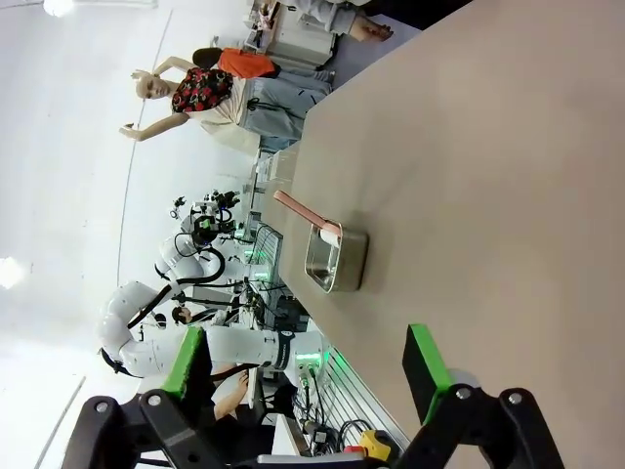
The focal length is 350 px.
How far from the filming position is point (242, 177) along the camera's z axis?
4964 millimetres

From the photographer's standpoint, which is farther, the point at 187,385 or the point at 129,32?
the point at 129,32

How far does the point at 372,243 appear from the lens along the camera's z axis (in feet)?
1.97

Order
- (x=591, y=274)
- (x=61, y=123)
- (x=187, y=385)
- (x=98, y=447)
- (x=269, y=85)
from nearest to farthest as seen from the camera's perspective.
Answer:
(x=98, y=447) → (x=187, y=385) → (x=591, y=274) → (x=269, y=85) → (x=61, y=123)

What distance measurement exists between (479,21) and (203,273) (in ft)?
3.70

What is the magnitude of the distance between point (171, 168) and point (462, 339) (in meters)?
4.96

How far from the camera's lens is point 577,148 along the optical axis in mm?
240

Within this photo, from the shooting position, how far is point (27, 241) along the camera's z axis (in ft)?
13.07

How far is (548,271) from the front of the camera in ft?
0.86

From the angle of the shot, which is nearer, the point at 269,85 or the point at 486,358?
the point at 486,358

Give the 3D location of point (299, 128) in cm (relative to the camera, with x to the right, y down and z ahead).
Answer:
(-7.9, -63.0, 191.6)

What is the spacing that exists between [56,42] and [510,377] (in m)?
6.13

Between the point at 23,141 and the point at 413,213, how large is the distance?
5646 millimetres

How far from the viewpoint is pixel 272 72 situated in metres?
3.83

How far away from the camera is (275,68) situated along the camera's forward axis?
12.622ft

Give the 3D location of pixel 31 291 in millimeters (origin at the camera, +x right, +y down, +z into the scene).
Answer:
(-4222, 756, 4073)

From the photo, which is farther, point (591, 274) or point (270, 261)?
point (270, 261)

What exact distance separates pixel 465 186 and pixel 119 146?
507.2 centimetres

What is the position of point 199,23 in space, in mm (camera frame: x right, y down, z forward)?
(-1704, -3251, 4423)

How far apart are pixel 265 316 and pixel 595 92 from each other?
7.140 feet

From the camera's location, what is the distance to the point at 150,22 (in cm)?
416.2

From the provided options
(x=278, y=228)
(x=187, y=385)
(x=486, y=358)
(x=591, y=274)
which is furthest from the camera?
(x=278, y=228)

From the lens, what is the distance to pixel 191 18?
435.9cm
